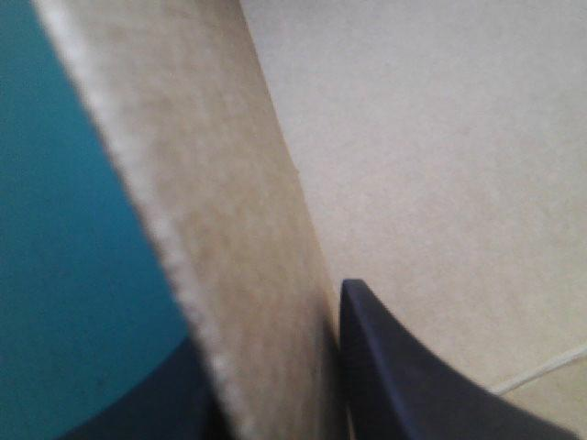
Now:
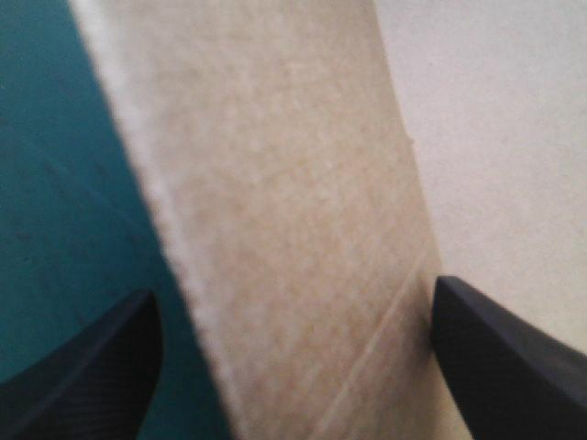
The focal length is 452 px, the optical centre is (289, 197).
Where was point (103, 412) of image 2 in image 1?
on the gripper
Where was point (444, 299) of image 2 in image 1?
on the gripper
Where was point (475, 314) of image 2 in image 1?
on the gripper
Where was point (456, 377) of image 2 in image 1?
on the gripper
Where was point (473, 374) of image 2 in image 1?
on the gripper
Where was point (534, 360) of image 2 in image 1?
on the gripper
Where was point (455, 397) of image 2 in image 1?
on the gripper
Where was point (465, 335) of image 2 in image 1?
on the gripper
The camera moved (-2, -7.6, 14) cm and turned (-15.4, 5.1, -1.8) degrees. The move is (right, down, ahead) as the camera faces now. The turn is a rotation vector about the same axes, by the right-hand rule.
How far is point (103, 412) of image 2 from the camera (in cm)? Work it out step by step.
Same point in image 1: it moves with the camera, so can't triangulate
Depth by eye ≈ 8.9 cm
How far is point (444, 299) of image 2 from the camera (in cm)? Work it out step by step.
Same point in image 1: it moves with the camera, so can't triangulate
Depth by eye ≈ 11.1 cm
